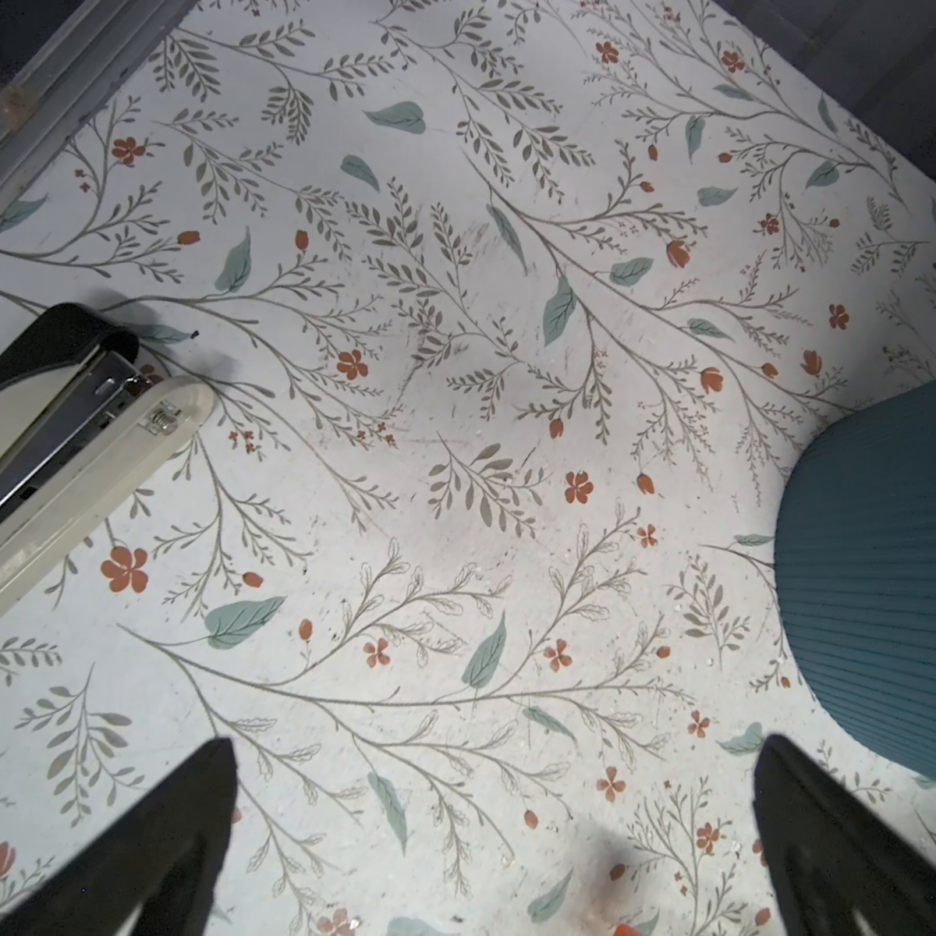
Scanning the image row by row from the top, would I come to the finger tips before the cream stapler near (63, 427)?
no
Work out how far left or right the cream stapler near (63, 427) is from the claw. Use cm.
left 16.2 cm
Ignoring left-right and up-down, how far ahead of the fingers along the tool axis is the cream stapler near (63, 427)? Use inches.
about 5.0 in
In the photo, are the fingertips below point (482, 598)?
yes
